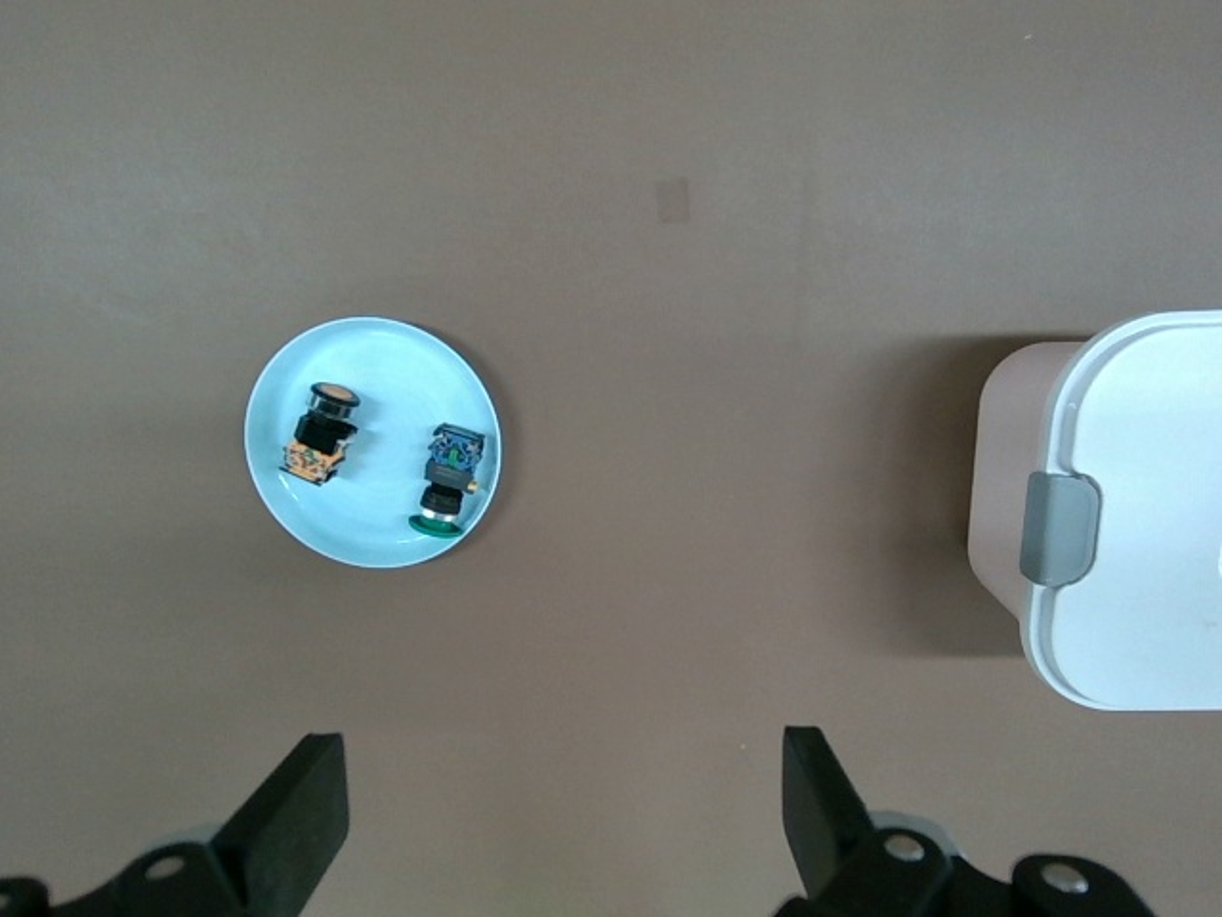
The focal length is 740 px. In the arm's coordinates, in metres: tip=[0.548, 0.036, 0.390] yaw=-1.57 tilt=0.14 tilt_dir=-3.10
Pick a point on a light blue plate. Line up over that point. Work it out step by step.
Light blue plate: pixel (413, 383)
Where the gripper would land: (599, 431)
Gap right in the image ≈ -0.136 m
Gap up in the image ≈ 0.039 m
Image right, in the arm's axes = (cos(yaw), sin(yaw)) = (cos(-1.57), sin(-1.57)) = (0.001, -1.000)
Image up, in the arm's axes = (-sin(yaw), cos(yaw)) = (1.000, 0.001)
Move = gap right × image right + gap up × image up = -0.136 × (0.001, -1.000) + 0.039 × (1.000, 0.001) = (0.039, 0.136) m
New position = tip + move = (0.548, 0.036) + (0.039, 0.136) = (0.587, 0.172) m
Distance to move = √(0.039² + 0.136²) = 0.141 m
Already lined up (within 0.02 m)? 0.141 ≥ 0.02, so no
